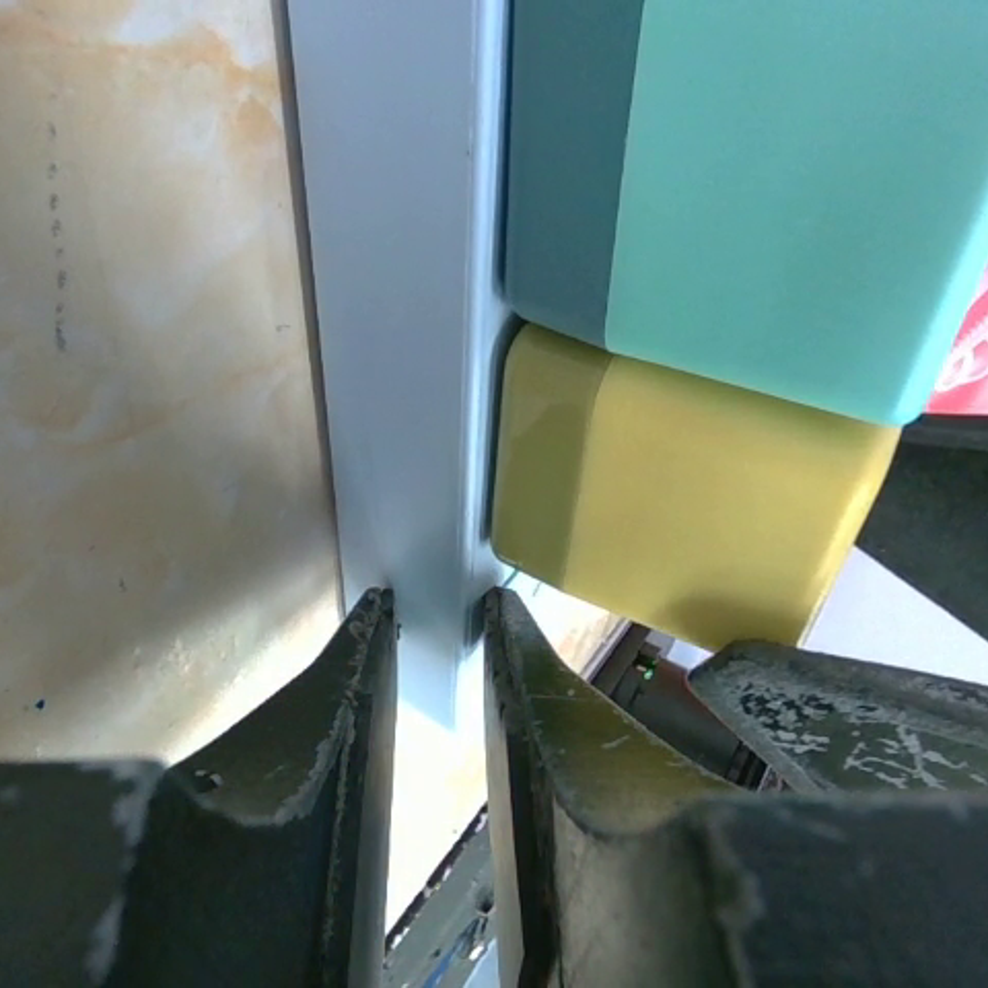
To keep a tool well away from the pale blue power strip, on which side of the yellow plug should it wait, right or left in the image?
Right
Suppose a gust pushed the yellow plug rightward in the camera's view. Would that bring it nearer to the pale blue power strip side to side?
No
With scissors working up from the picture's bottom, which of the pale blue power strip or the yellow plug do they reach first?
The yellow plug
